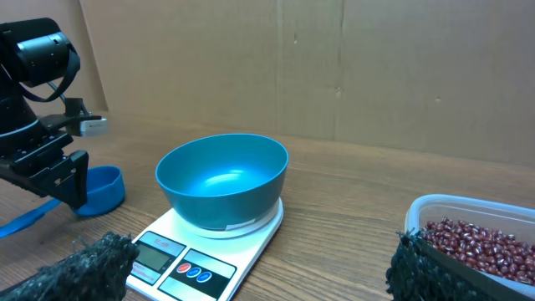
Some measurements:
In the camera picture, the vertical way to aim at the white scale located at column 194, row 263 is down.
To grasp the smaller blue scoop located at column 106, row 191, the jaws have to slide left.
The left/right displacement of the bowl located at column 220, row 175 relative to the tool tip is three inches to the left.
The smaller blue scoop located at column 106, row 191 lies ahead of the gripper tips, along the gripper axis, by eleven inches.
